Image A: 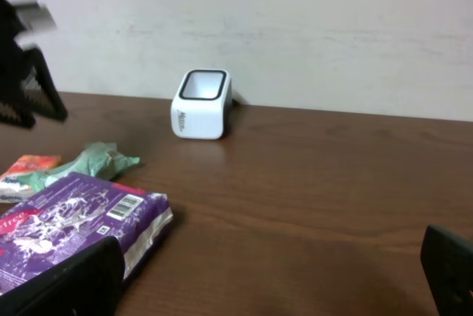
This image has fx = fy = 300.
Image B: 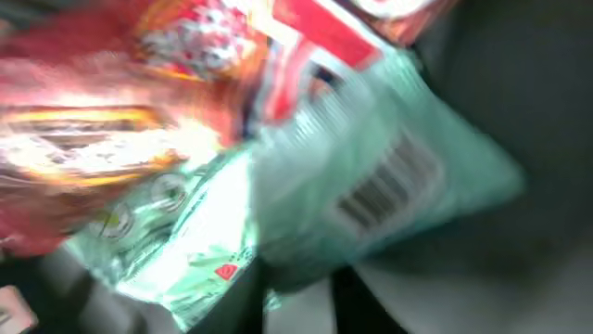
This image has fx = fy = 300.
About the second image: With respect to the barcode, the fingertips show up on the left side of the frame.
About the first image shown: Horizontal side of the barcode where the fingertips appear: right
